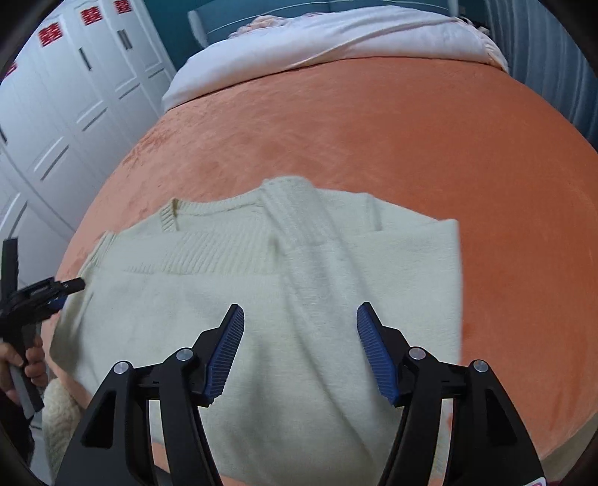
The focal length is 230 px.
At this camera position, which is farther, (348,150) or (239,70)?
(239,70)

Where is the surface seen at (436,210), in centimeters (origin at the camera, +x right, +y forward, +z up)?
(14.3, 21.2, 4.5)

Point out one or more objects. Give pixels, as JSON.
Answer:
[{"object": "white quilt", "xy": [336, 33]}]

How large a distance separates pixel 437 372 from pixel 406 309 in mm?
90

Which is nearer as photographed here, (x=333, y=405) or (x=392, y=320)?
(x=333, y=405)

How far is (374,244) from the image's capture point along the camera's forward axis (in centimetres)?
18.3

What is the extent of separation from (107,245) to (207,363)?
354 millimetres

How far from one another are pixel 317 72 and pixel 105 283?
0.74m

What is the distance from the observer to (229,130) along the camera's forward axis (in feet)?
1.38

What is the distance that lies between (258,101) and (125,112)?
1255mm

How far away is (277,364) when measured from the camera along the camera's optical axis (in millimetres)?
145

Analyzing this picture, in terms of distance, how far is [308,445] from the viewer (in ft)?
0.36

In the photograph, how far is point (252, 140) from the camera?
0.37 metres

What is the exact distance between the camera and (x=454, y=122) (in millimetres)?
295

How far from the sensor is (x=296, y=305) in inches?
6.11

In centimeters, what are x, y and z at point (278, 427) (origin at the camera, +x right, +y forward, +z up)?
(-1.4, 12.0, -11.4)

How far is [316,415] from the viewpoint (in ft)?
0.40

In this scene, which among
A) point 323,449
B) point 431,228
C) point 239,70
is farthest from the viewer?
point 239,70
